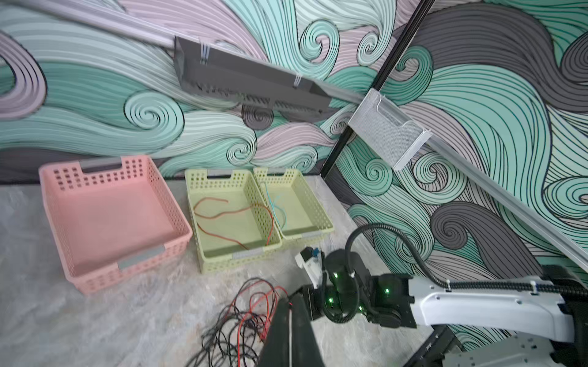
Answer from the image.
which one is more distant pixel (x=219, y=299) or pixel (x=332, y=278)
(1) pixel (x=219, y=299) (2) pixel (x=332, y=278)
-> (1) pixel (x=219, y=299)
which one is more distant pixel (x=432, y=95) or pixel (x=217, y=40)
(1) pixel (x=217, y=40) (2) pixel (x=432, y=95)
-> (2) pixel (x=432, y=95)
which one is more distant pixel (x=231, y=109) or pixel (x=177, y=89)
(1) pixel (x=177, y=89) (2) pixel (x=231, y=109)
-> (2) pixel (x=231, y=109)
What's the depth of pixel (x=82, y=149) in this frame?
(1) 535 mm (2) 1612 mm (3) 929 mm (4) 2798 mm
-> (1) 535 mm
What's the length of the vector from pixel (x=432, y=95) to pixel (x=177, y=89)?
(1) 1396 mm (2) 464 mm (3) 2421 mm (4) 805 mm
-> (4) 805 mm
